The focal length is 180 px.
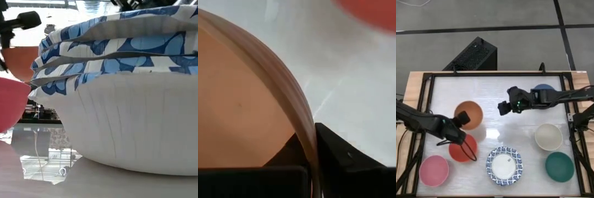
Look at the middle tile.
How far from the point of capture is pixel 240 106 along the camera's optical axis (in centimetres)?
13.3

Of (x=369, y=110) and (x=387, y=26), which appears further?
(x=369, y=110)

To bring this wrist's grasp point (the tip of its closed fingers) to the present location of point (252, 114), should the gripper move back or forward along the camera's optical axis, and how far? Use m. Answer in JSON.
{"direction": "forward", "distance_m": 0.023}

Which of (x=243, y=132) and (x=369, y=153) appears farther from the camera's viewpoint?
(x=369, y=153)

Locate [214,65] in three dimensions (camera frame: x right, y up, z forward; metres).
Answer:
(-0.056, 0.023, 0.121)

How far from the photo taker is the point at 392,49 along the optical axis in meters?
0.178

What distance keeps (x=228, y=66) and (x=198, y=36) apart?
24 millimetres

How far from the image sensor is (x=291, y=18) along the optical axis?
0.216 m

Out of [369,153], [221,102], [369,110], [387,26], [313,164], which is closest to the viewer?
[313,164]

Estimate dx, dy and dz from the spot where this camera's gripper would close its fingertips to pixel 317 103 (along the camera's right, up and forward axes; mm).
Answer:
(21, 13, 156)

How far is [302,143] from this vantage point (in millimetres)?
76

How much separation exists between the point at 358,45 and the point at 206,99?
15.9cm

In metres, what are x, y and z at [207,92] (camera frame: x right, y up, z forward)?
(-0.067, 0.005, 0.132)

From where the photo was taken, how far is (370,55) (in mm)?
192

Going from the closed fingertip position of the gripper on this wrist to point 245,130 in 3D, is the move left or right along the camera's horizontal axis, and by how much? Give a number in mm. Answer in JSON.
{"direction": "left", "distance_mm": 50}

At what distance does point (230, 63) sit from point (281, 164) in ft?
0.275

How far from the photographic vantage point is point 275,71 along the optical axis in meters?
0.077

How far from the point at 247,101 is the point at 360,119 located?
0.559 ft

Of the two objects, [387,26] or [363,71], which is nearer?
[387,26]

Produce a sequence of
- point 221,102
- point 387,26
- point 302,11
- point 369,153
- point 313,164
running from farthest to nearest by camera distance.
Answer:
point 369,153 → point 302,11 → point 387,26 → point 221,102 → point 313,164

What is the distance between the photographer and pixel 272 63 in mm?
80

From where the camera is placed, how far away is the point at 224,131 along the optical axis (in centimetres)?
14.1

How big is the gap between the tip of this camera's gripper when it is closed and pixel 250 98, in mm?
51

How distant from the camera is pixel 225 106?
135 mm

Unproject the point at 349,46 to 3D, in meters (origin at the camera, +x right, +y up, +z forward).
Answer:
(0.058, 0.059, 0.199)

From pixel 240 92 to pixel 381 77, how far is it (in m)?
0.154

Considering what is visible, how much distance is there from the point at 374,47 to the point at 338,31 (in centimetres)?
4.2
